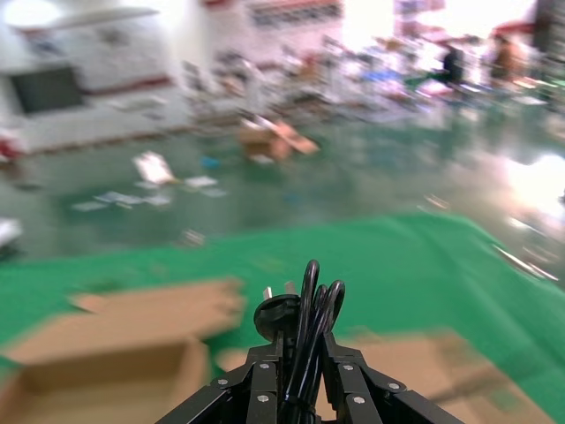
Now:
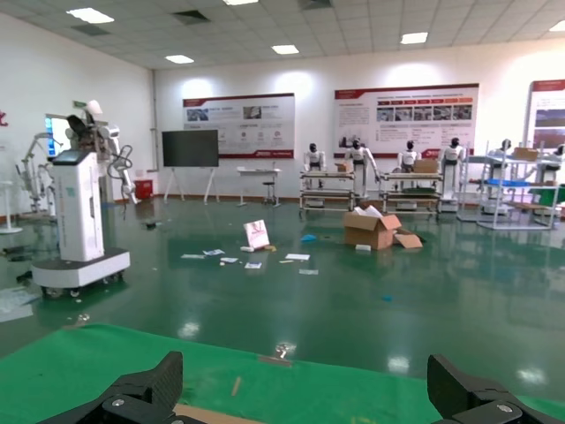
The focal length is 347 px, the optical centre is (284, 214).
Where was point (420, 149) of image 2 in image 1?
[301, 56]
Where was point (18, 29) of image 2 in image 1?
out of view
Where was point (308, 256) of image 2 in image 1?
[214, 181]
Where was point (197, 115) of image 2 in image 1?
[50, 50]
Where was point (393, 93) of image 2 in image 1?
out of view
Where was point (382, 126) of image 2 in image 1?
[261, 36]
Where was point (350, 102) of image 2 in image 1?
[223, 13]
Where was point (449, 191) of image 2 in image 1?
[336, 94]
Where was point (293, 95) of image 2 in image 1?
[158, 13]
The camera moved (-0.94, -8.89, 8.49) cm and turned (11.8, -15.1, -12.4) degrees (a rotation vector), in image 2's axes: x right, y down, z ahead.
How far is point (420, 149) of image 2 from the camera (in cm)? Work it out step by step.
Same point in image 1: (301, 56)
Lens distortion: small
With the camera's turn undone = (301, 56) rotated by (-11.8, 15.1, 12.4) degrees = (418, 146)
Parallax in y = 146 − 149 = -3 px, too small to triangulate
Estimated depth ≈ 682.6 cm
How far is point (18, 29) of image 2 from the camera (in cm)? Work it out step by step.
Same point in image 1: out of view, so can't triangulate
Estimated depth ≈ 563.1 cm
